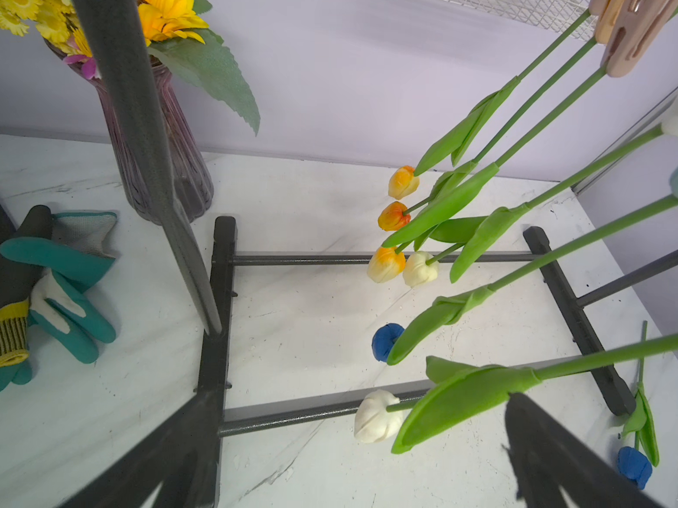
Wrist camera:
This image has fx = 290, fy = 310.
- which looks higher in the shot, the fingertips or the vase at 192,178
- the vase at 192,178
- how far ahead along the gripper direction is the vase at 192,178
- roughly 31.2 cm
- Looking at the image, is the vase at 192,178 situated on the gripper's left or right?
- left
